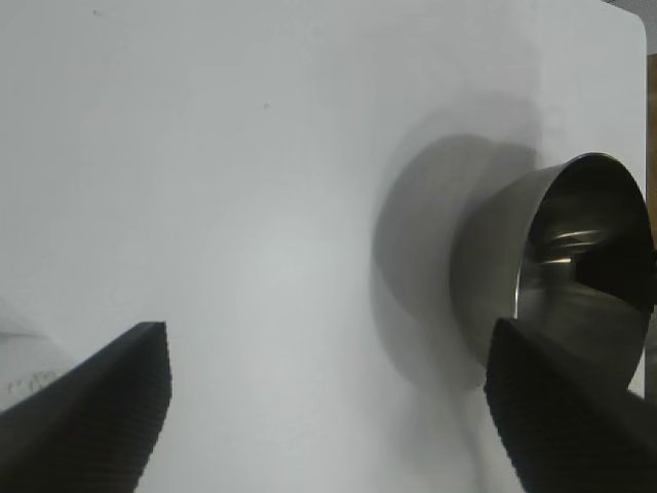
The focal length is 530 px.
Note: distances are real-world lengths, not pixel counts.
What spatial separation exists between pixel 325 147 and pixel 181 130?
0.10 meters

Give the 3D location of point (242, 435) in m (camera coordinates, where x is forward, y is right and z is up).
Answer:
(0.333, -0.057, -0.126)

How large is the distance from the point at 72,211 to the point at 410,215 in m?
0.23

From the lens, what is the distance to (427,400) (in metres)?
0.43

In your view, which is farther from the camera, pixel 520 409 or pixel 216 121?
pixel 216 121

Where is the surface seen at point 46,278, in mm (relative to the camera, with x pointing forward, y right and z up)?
(272, -145, -24)

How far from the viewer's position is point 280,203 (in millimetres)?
346

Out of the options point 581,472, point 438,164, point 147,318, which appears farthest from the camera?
point 438,164

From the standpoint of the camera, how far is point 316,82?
1.191 ft

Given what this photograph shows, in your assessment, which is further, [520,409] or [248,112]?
[248,112]

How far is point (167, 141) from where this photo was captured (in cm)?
30.6

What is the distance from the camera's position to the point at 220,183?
12.76 inches

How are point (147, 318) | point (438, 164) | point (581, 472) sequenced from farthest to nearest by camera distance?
point (438, 164) → point (147, 318) → point (581, 472)

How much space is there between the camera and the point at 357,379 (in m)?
0.38

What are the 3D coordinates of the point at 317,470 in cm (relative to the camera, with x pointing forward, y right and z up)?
(37.0, -1.2, -16.4)

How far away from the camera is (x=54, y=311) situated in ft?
0.90

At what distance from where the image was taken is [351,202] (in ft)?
1.24

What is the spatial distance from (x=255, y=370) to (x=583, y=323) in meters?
0.30

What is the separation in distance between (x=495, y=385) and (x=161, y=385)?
74 mm

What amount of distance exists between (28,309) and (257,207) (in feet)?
0.44

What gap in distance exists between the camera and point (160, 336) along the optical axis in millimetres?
118

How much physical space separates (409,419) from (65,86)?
0.33m

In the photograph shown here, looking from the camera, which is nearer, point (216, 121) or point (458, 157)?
point (216, 121)
